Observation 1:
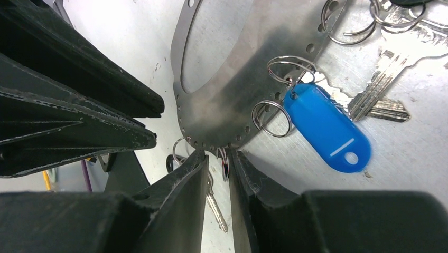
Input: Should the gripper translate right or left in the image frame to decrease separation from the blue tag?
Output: right
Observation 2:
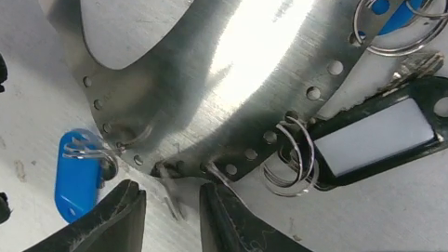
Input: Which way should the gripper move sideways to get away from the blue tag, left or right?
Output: right
